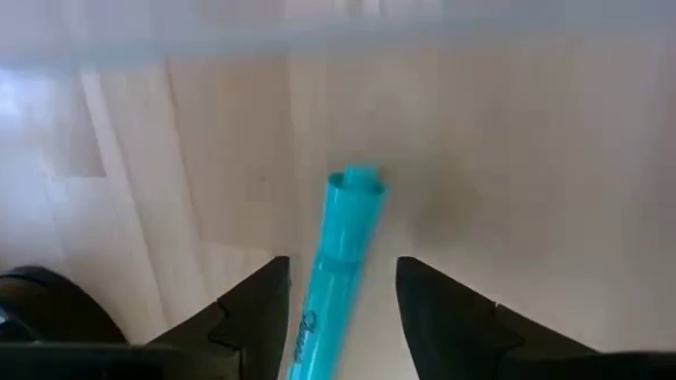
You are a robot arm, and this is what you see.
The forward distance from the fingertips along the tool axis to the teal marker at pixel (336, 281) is 0.7 centimeters.
